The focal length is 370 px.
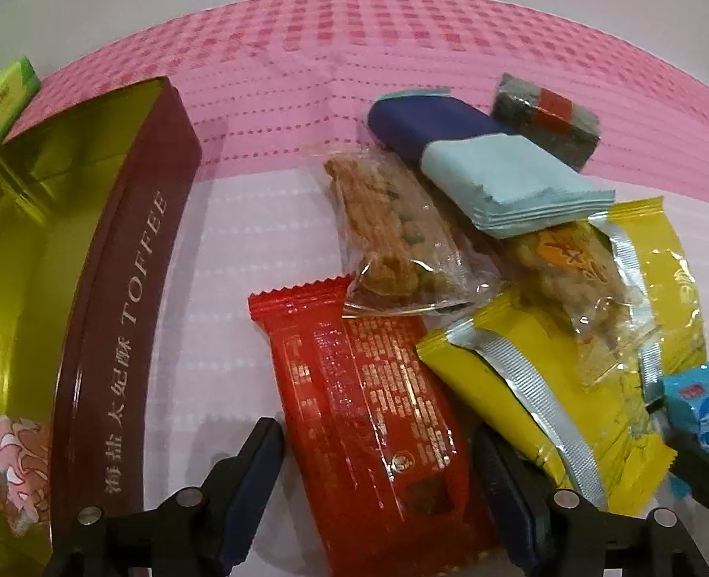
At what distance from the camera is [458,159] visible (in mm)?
123

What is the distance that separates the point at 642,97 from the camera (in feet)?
0.75

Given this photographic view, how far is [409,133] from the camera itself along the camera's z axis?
0.15m

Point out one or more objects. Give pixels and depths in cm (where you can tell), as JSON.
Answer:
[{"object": "toffee tin", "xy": [37, 308]}, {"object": "red packet", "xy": [375, 427], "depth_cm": 10.4}]

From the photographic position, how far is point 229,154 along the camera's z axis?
7.06 inches

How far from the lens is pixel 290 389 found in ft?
0.36

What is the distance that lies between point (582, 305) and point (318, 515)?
111mm

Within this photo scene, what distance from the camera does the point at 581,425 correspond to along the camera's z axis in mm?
94

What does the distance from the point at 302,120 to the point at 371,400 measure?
157mm

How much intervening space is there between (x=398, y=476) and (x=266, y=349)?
6.7cm

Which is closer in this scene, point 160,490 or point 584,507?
point 584,507

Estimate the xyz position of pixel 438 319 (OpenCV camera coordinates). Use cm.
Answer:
(2.8, 1.0, 11.9)

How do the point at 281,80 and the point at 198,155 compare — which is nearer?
the point at 198,155

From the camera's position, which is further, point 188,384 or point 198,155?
point 198,155

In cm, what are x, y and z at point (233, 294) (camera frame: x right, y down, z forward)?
(-4.9, 0.2, 14.3)

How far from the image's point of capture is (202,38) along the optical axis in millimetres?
256

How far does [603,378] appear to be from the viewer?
103 mm

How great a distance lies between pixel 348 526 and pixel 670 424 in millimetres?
142
